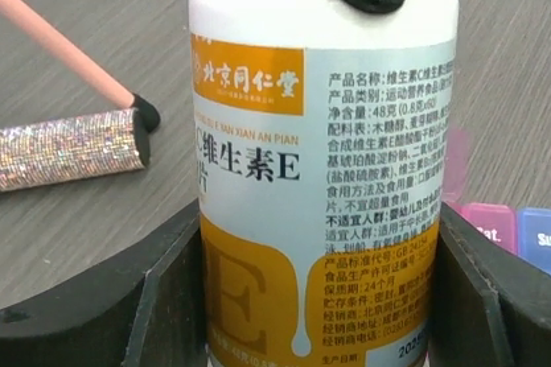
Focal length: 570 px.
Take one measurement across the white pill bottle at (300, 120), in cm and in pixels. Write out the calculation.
Real size: about 4.6 cm
Endpoints: (194, 110), (444, 134)
Size in pixels = sqrt((444 - 194)^2 + (134 - 110)^2) = 251 px
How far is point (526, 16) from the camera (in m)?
0.45
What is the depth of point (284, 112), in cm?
9.2
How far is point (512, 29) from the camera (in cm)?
43.7
